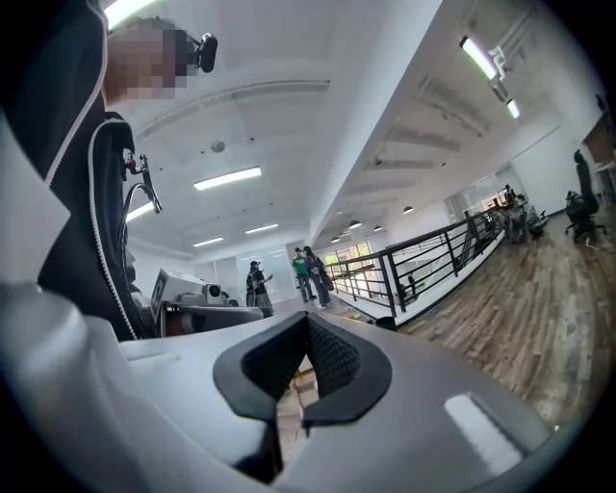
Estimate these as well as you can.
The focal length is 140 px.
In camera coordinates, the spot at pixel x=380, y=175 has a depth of 4.92 m.
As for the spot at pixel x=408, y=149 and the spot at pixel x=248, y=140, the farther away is the spot at pixel x=408, y=149.
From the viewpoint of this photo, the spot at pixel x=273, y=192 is 4.37 m away.
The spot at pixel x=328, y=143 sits 2.22 m from the camera.
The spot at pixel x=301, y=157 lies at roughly 3.24 m from the camera.
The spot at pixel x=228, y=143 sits 2.28 m from the camera.
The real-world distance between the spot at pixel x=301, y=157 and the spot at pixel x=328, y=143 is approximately 1.19 m.
